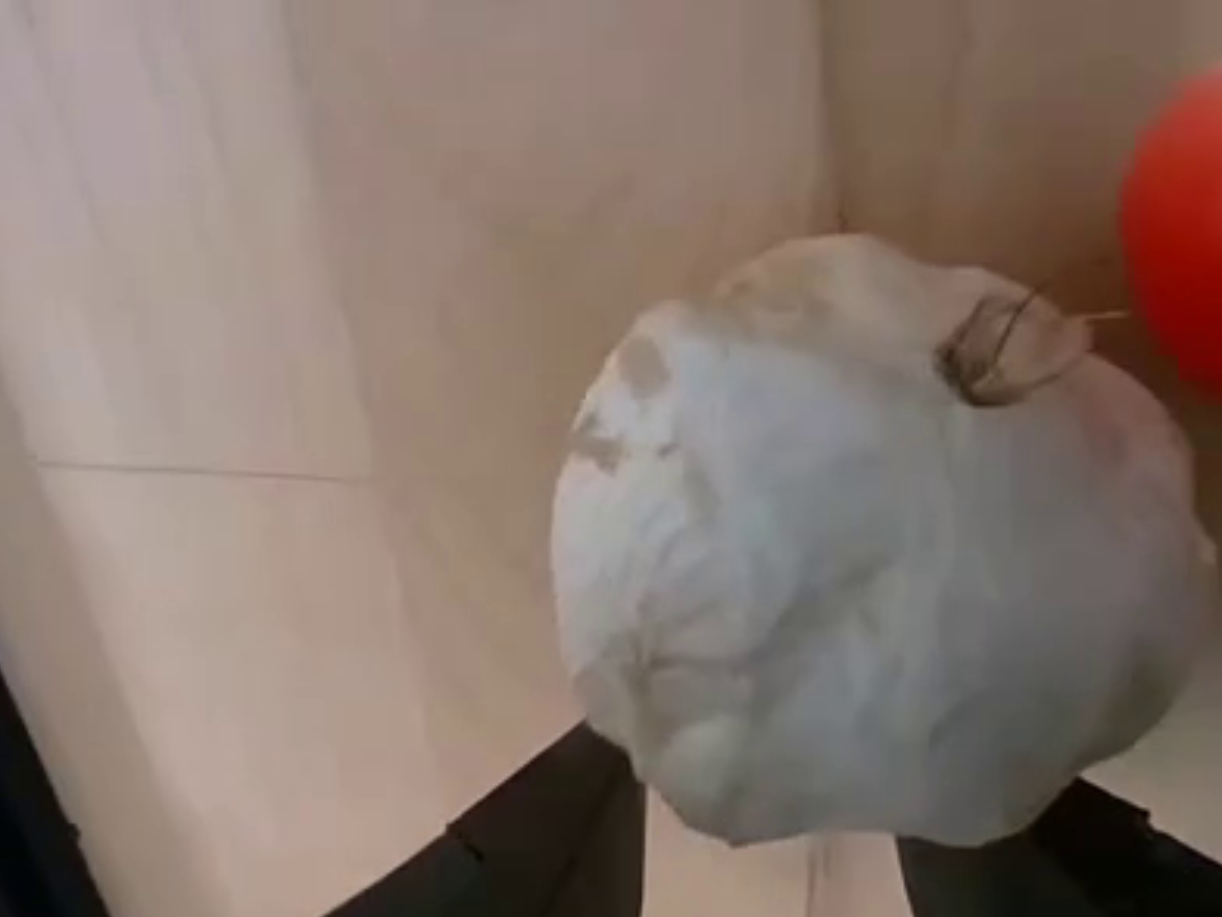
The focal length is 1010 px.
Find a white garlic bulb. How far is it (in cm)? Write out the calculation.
Position in the image: (883, 550)
Endpoints: (553, 536), (1207, 545)
Size in pixels = √((1207 - 553)² + (545 - 536)²) = 654 px
True size ≈ 4.3 cm
Depth = focal length × true size / size in pixels = 1010 × 4.3 / 654 = 6.6 cm
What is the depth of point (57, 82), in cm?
9.4
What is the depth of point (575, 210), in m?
0.089
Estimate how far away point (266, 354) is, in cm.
10.4
